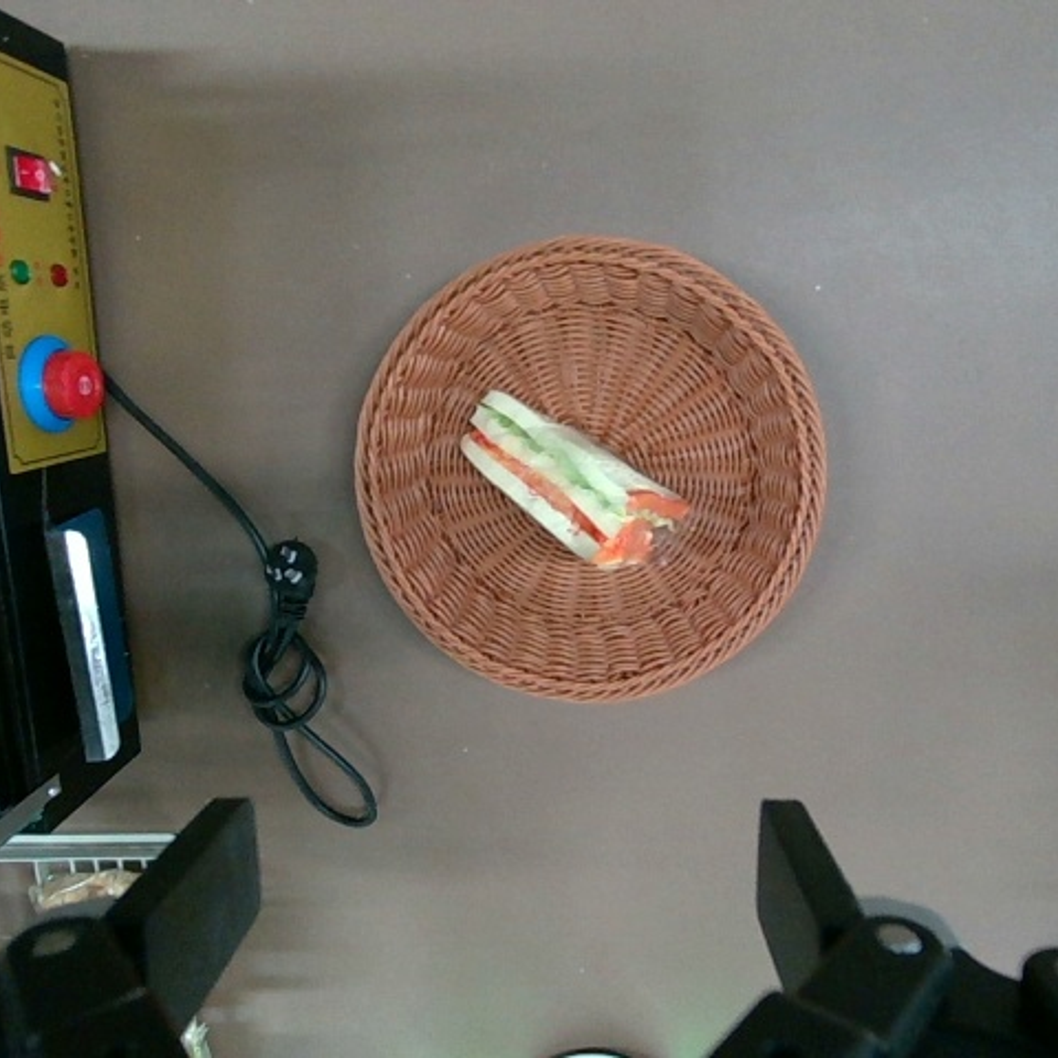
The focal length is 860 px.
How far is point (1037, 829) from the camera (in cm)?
63.7
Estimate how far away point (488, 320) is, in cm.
54.2
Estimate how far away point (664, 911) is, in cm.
66.6
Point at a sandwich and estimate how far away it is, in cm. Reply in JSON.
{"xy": [605, 512], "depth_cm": 47.2}
